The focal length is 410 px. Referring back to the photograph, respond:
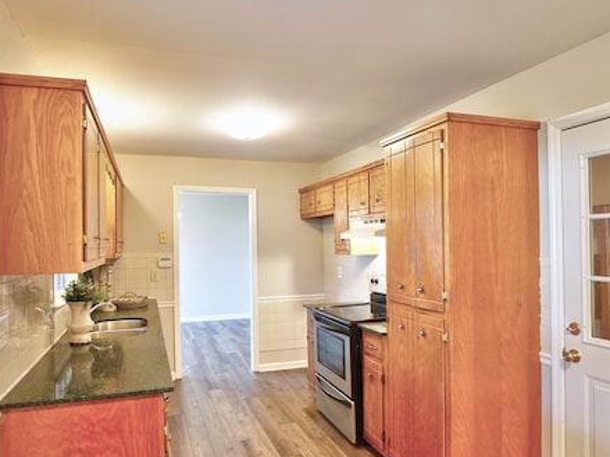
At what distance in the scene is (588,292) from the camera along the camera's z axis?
87.6 inches

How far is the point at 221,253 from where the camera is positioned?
804cm

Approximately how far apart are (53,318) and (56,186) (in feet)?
4.01

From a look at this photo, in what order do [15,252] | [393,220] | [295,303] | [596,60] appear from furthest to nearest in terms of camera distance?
[295,303], [393,220], [596,60], [15,252]

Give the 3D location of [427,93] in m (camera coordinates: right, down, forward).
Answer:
(0.82, -0.91, 2.85)

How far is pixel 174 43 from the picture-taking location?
6.64 ft

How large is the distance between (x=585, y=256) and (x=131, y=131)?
337 centimetres

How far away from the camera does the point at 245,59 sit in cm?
222

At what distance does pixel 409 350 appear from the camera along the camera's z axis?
2510mm

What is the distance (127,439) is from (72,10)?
182 cm

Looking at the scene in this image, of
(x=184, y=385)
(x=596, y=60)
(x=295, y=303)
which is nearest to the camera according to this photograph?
(x=596, y=60)

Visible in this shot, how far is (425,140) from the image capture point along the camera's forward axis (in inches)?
93.2

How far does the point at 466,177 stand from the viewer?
7.41ft

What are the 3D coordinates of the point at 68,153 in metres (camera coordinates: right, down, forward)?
(-0.97, -0.31, 1.63)

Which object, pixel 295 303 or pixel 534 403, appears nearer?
pixel 534 403

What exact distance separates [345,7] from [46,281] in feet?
6.97

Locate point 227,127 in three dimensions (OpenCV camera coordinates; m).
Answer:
(-0.66, -0.85, 3.44)

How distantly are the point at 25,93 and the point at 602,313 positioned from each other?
2841 millimetres

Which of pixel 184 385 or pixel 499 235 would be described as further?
pixel 184 385

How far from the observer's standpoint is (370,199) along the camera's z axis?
3.62 meters

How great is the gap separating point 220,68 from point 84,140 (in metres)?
0.94

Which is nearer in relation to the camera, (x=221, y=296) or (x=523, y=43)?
(x=523, y=43)

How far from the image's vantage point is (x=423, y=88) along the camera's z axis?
275cm
